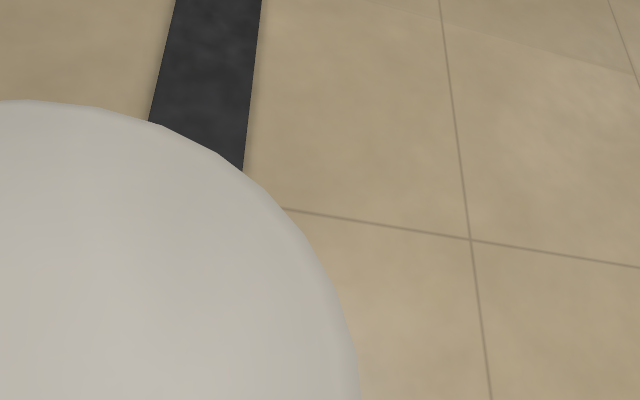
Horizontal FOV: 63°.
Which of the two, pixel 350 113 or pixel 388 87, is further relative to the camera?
pixel 388 87

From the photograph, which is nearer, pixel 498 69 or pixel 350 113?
pixel 350 113

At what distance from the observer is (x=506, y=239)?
1.03 metres

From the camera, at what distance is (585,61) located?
1402 millimetres

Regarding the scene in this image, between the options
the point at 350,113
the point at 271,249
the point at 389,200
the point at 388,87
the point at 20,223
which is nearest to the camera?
the point at 20,223

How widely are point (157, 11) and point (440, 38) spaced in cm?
65.6

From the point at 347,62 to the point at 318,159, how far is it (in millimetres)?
272

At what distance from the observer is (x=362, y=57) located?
1148 millimetres

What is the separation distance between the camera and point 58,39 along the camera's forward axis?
933 millimetres

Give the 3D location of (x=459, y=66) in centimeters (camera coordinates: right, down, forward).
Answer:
(33.0, -31.6, 123.3)

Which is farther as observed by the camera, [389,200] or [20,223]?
[389,200]

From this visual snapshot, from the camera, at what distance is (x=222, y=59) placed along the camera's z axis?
3.287 feet

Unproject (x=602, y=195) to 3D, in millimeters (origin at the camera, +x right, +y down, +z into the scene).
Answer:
(636, -10, 1172)

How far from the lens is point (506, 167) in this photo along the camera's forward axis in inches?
44.17

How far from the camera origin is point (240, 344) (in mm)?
267

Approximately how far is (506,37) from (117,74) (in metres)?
0.96

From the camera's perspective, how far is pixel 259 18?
3.556ft

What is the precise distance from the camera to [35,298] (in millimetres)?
244

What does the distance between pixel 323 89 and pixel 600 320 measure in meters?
0.71

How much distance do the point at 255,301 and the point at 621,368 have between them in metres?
0.94

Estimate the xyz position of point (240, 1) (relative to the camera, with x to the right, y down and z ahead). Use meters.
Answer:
(-0.166, -0.416, 1.090)

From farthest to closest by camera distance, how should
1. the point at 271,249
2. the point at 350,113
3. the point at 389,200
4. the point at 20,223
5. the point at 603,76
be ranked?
the point at 603,76 → the point at 350,113 → the point at 389,200 → the point at 271,249 → the point at 20,223

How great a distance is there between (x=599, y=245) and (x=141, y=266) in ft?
3.52
